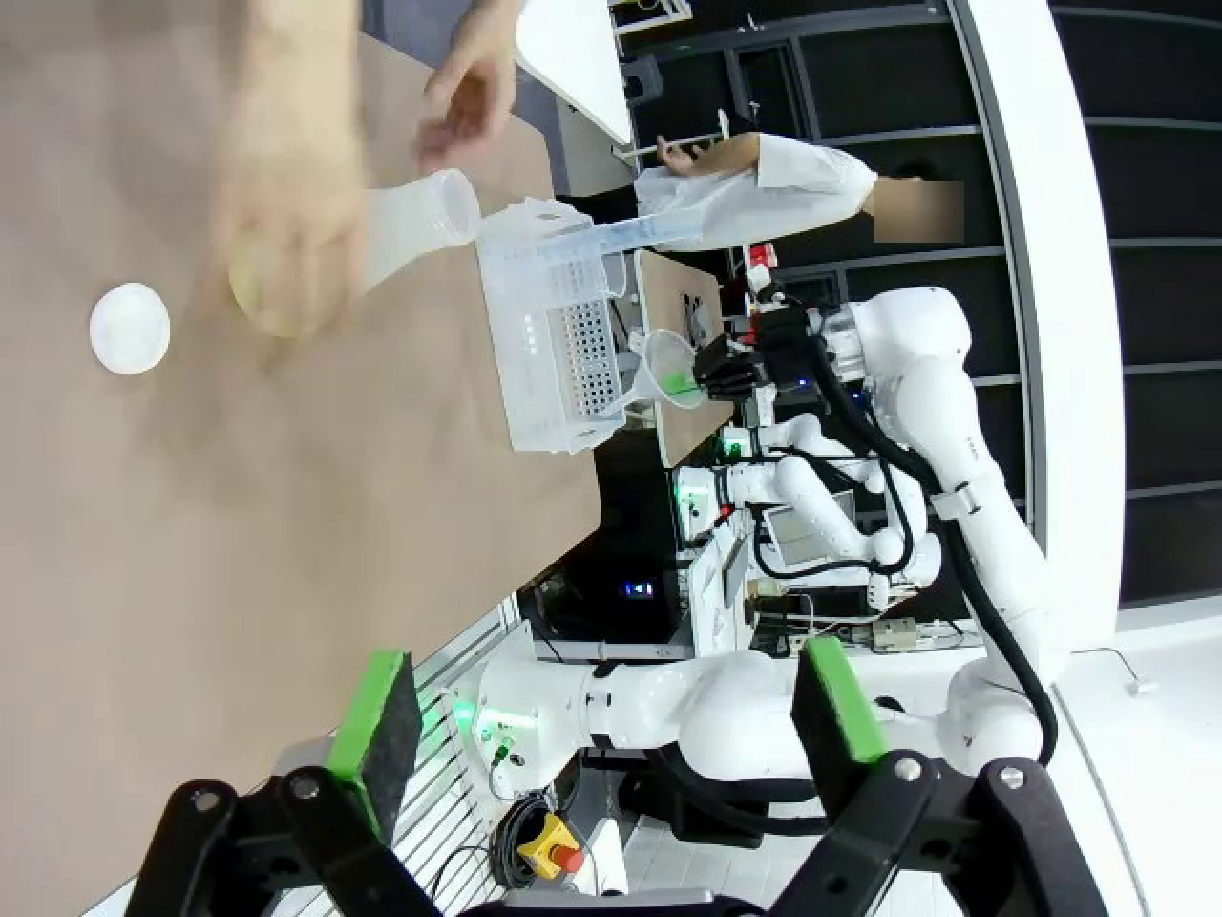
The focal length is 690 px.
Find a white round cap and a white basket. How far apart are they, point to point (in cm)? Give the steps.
White round cap: at (128, 323), depth ≈ 31.9 cm
White basket: at (548, 316), depth ≈ 89.3 cm
Gap in the image plane ≈ 22.8 cm
Depth gap = 89.3 − 31.9 = 57.4 cm
Straight-line distance = √(gap in the image plane² + depth gap²) = √(22.8² + 57.4²) = 61.8 cm
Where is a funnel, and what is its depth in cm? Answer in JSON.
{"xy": [663, 373], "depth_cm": 77.5}
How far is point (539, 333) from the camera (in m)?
0.851
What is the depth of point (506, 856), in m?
0.895
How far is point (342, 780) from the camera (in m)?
0.100
